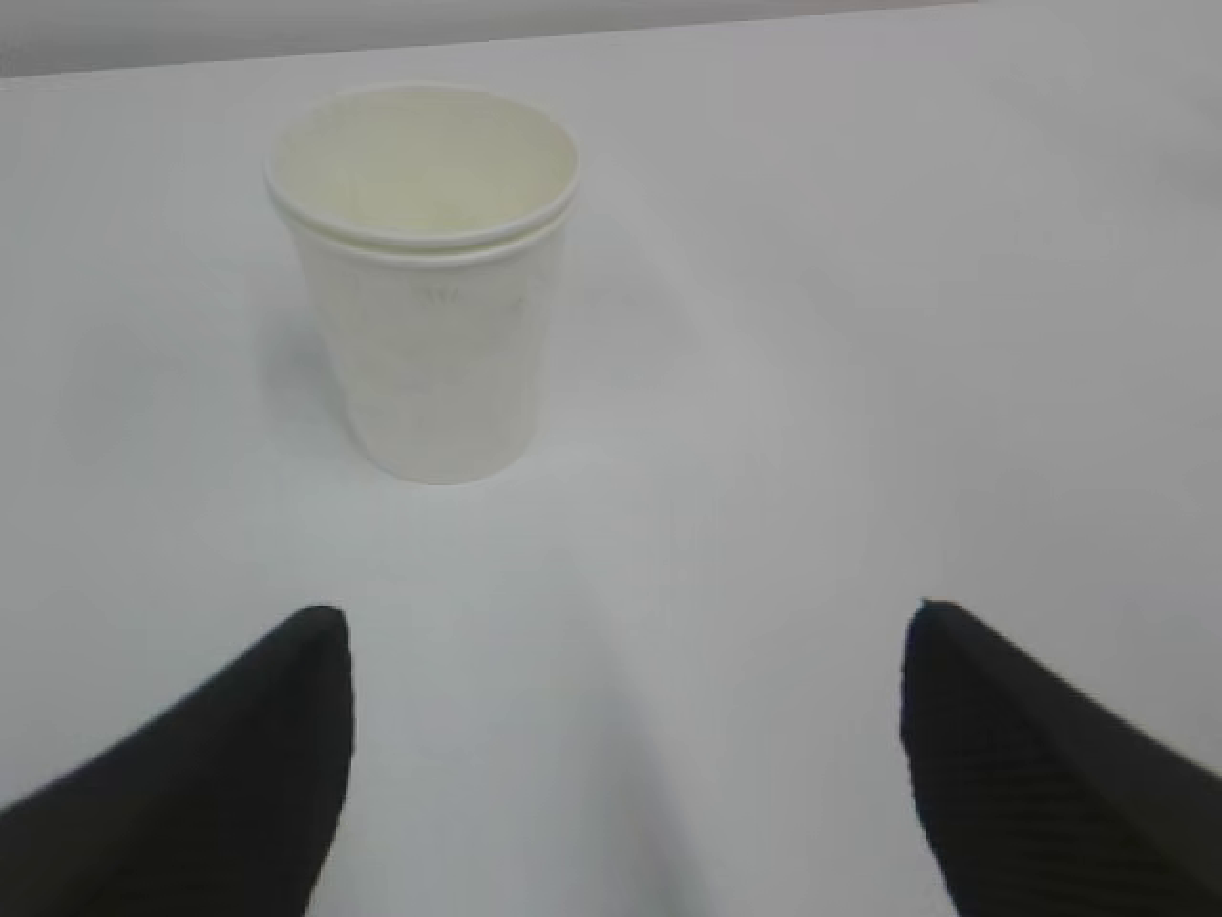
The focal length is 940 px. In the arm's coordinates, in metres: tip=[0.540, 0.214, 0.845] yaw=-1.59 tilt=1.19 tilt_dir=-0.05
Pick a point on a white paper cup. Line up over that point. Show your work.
White paper cup: pixel (430, 289)
Going straight down, the gripper lands: below the image
Gap right in the image ≈ -0.042 m
Gap up in the image ≈ 0.101 m
Image right, in the arm's axes = (cos(yaw), sin(yaw)) = (cos(-1.59), sin(-1.59)) = (-0.019, -1.000)
Image up, in the arm's axes = (-sin(yaw), cos(yaw)) = (1.000, -0.019)
Move = gap right · image right + gap up · image up = -0.042 · (-0.019, -1.000) + 0.101 · (1.000, -0.019) = (0.102, 0.040) m
New position = tip + move = (0.540, 0.214) + (0.102, 0.040) = (0.642, 0.254) m
Length of the move = √(0.102² + 0.040²) = 0.110 m
Lined up before the move (within 0.02 m)? 0.110 ≥ 0.02, so no
